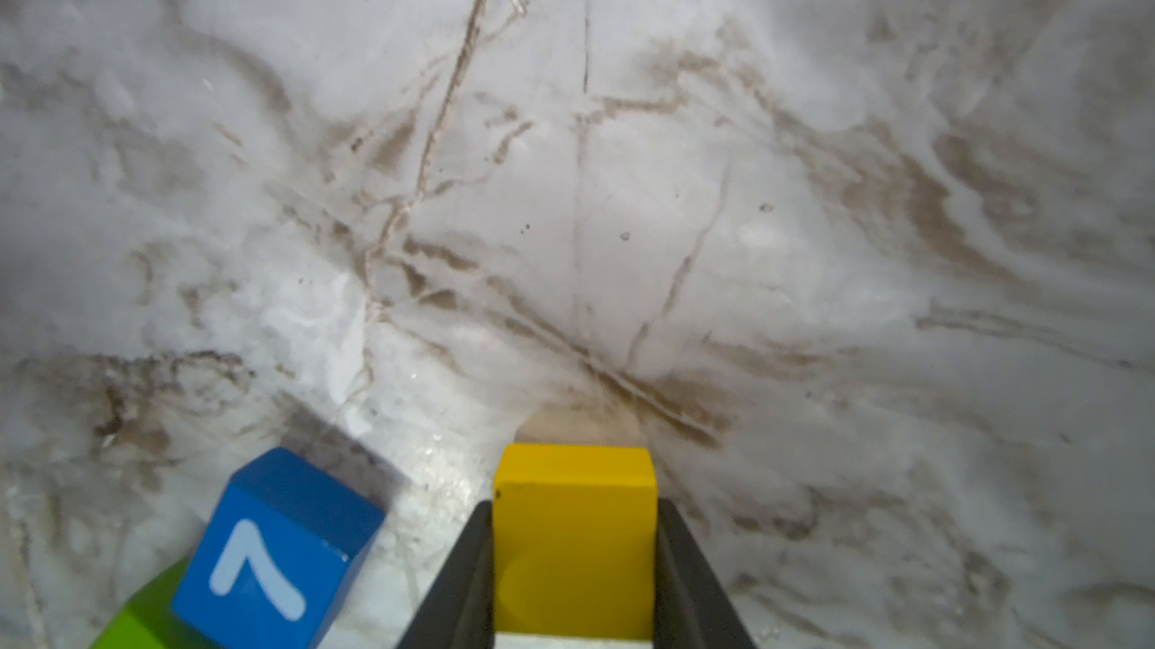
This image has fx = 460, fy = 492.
The green cube seen at column 148, row 641 would vanish from the frame earliest under a pan in which direction, right or left? -> Right
Suppose the robot spins its wrist half a turn around the camera's viewing axis. Would the blue numbered cube seen at column 293, row 528 then appear left or right of the yellow cube seen at column 573, row 495? -> Right
Is pulling the yellow cube seen at column 573, row 495 to the left in the photo a way to move it away from the blue numbered cube seen at column 293, row 528? -> No
